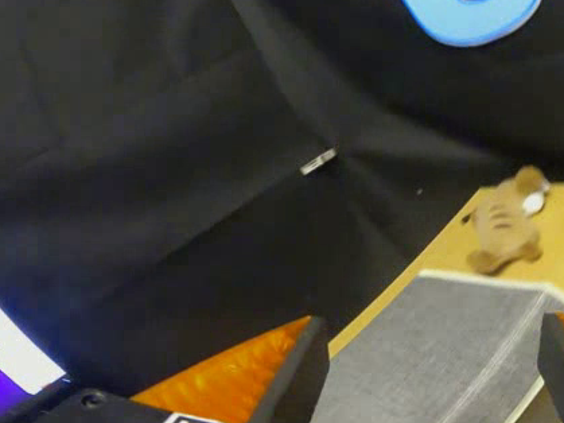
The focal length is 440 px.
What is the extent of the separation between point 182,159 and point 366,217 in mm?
510

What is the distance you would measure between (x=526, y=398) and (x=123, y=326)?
978 mm

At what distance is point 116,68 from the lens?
1.07 m

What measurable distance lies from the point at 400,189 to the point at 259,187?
36.2 centimetres

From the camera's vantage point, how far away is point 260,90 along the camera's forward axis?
115.5cm

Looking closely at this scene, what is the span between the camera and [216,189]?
3.660ft

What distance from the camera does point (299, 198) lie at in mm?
1144

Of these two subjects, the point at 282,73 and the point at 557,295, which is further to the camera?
the point at 282,73

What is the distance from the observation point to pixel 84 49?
3.416ft

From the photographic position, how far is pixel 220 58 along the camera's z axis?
44.82 inches

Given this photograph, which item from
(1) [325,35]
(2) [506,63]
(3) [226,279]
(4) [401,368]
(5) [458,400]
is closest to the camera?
(5) [458,400]

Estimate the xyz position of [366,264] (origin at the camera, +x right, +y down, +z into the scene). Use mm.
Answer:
(217, 163, 1149)

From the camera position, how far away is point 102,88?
1059mm

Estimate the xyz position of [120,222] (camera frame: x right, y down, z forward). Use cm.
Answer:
(-40.9, 4.6, 105.7)

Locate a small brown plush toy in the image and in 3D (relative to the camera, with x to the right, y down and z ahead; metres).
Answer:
(506,220), at (0.348, 0.024, 0.631)

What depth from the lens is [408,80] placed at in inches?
34.62

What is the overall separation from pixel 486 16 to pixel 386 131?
450mm

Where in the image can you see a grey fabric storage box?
(426, 395)

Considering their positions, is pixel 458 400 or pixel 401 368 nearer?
pixel 458 400
